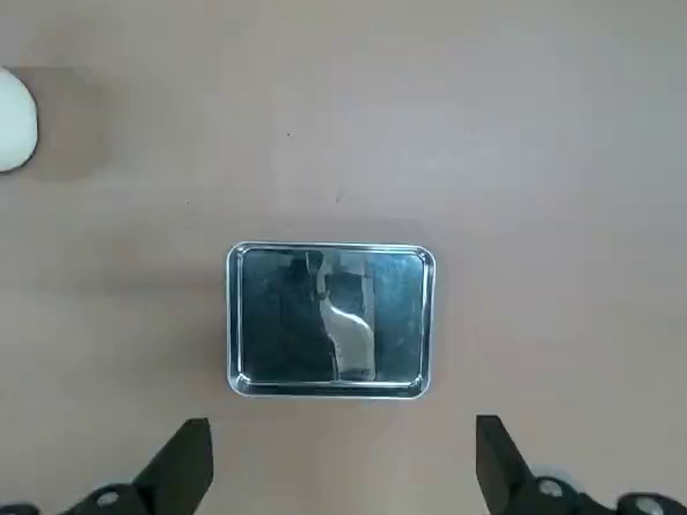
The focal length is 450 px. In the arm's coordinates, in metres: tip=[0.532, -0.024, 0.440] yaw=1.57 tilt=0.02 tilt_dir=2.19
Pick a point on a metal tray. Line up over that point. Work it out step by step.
Metal tray: at (328, 320)
Where the gripper would land: (361, 269)
Offset right in the picture ~ -0.044 m
Offset up in the picture ~ -0.067 m
Picture right, in the arm's axes = (cos(yaw), sin(yaw)) = (cos(1.57), sin(1.57)) = (0.001, 1.000)
Picture up, in the arm's axes = (-sin(yaw), cos(yaw)) = (-1.000, 0.001)
Move = offset right * picture right + offset up * picture up = -0.044 * (0.001, 1.000) + (-0.067) * (-1.000, 0.001) = (0.067, -0.044) m
Goal = tip + move = (0.532, -0.024) + (0.067, -0.044) = (0.599, -0.068) m
Distance to move = sqrt(0.067**2 + (-0.044)**2) = 0.080 m
Lined up to begin with (within 0.02 m)? 0.080 >= 0.02, so no
